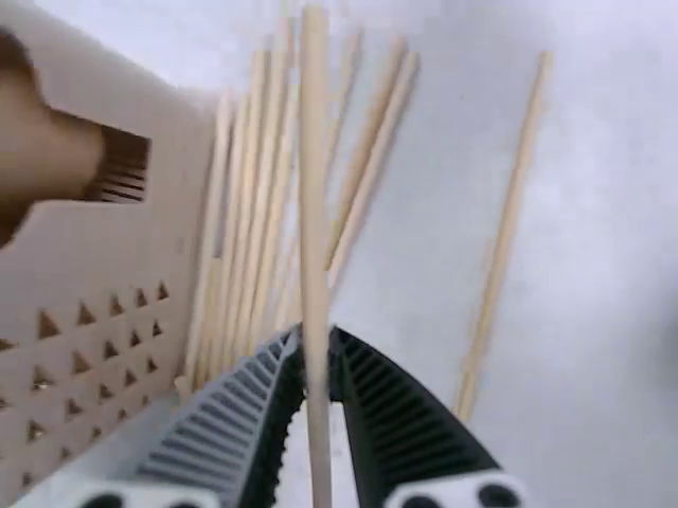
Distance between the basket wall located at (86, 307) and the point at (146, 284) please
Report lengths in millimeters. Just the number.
34
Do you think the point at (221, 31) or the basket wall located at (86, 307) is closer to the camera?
basket wall located at (86, 307)
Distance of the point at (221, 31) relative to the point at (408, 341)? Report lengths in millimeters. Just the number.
163
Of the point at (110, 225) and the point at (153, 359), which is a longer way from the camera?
point at (153, 359)
